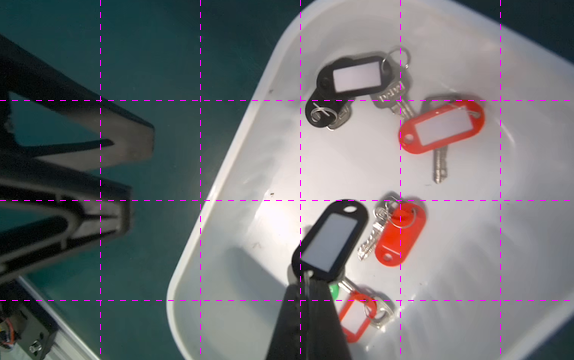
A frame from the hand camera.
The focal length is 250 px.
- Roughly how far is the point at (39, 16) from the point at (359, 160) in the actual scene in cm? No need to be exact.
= 33
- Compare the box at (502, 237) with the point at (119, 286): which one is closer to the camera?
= box at (502, 237)
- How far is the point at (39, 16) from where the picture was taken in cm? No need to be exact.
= 24
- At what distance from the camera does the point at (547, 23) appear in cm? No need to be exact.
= 13
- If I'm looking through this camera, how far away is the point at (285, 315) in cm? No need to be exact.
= 8
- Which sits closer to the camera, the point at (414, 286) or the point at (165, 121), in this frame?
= point at (414, 286)
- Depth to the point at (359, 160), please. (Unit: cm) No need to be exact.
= 18
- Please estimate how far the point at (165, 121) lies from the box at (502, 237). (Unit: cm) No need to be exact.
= 26
